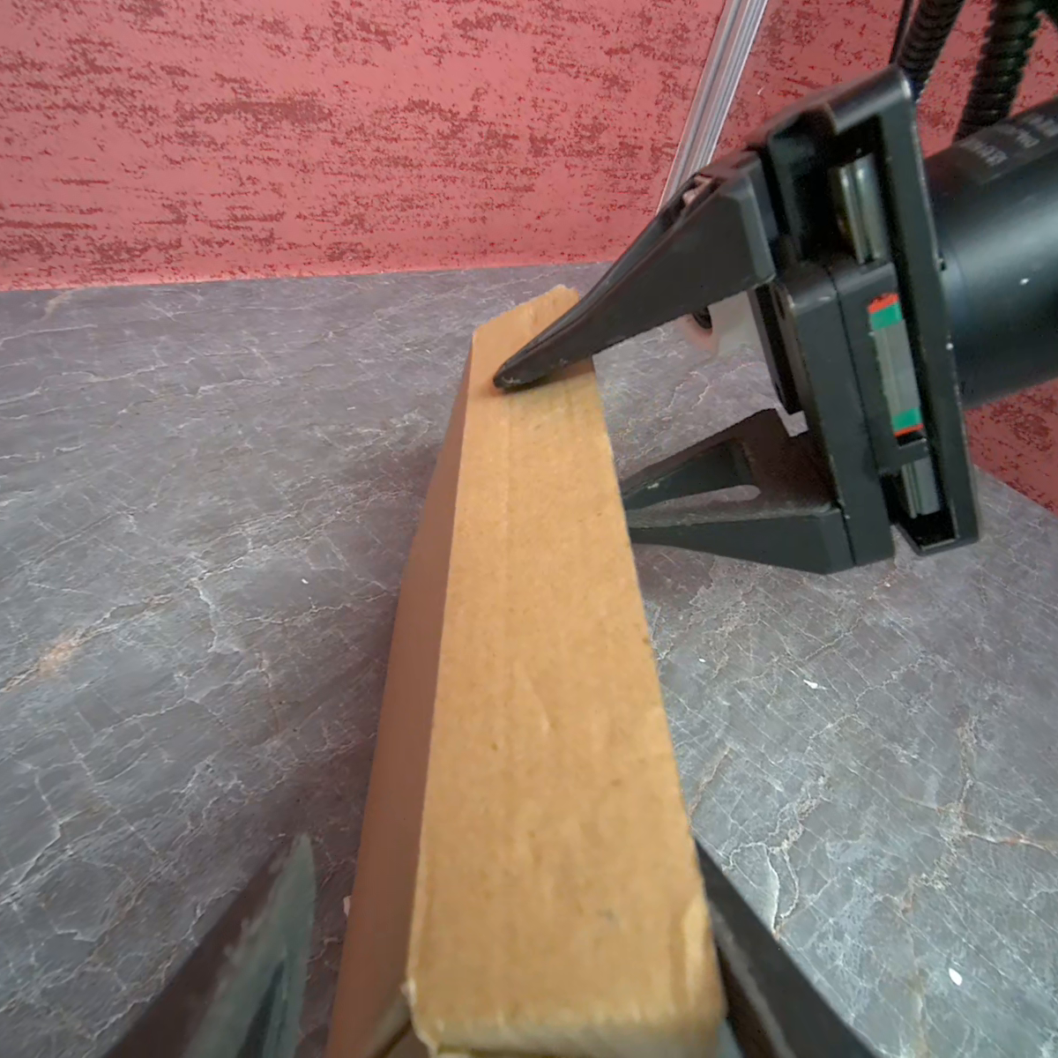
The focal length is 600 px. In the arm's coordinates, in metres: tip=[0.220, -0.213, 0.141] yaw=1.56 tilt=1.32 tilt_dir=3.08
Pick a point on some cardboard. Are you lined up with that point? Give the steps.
Cardboard: pixel (527, 912)
Where the gripper would land if lowered vertically: (477, 870)
Offset right in the image ≈ 0.002 m
Offset up in the image ≈ -0.013 m
Image right, in the arm's axes = (cos(yaw), sin(yaw)) = (cos(1.56), sin(1.56)) = (0.011, 1.000)
Image up, in the arm's axes = (-sin(yaw), cos(yaw)) = (-1.000, 0.011)
Move = offset right · image right + offset up · image up = 0.002 · (0.011, 1.000) + (-0.013) · (-1.000, 0.011) = (0.013, 0.002) m
New position = tip + move = (0.220, -0.213) + (0.013, 0.002) = (0.233, -0.211) m
Length of the move = √(0.013² + 0.002²) = 0.013 m
Lined up (within 0.02 m)? 0.013 < 0.02, so yes
